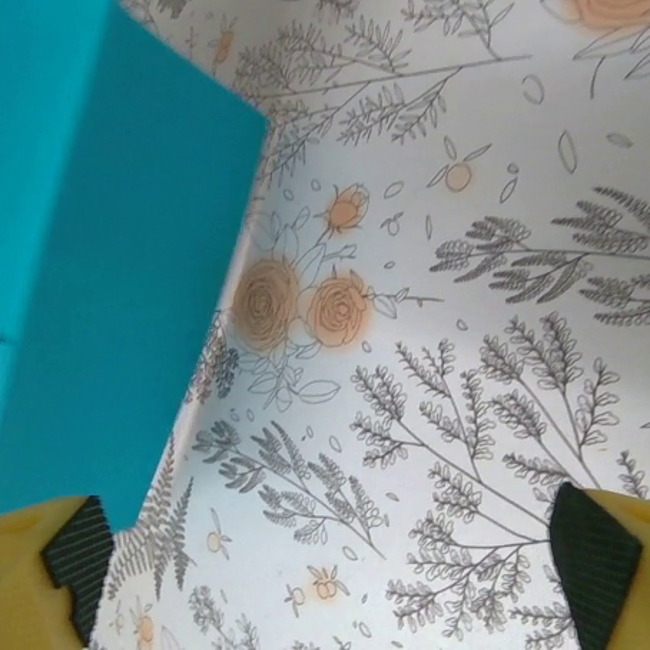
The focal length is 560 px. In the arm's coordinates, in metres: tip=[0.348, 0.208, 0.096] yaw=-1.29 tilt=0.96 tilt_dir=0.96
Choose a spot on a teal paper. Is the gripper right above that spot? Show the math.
Teal paper: pixel (59, 171)
Spot straight below the gripper: (531, 488)
Error right in the image ~ -0.088 m
Error up in the image ~ 0.090 m
Image right, in the arm's axes = (cos(yaw), sin(yaw)) = (cos(-1.29), sin(-1.29)) = (0.277, -0.961)
Image up, in the arm's axes = (-sin(yaw), cos(yaw)) = (0.961, 0.277)
Move = error right * image right + error up * image up = -0.088 * (0.277, -0.961) + 0.090 * (0.961, 0.277) = (0.062, 0.109) m
New position = tip + move = (0.348, 0.208) + (0.062, 0.109) = (0.410, 0.317) m
Distance to move = sqrt(0.062**2 + 0.109**2) = 0.125 m
Lined up (within 0.02 m)? 0.125 >= 0.02, so no
